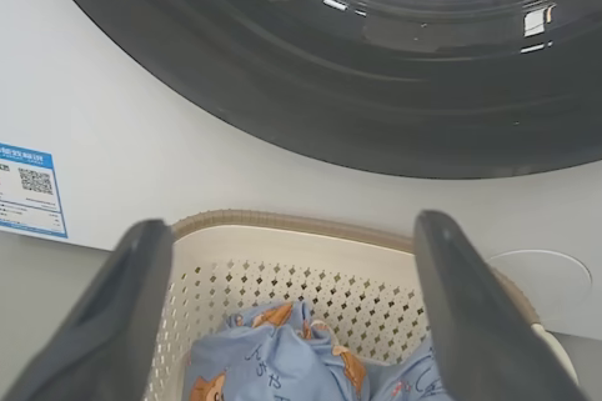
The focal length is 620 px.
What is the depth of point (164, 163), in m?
0.464
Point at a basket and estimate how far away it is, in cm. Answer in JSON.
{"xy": [252, 259], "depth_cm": 48.0}
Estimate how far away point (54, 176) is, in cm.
48.7
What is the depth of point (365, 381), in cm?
44.3
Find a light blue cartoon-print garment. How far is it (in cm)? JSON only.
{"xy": [280, 390], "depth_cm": 39.8}
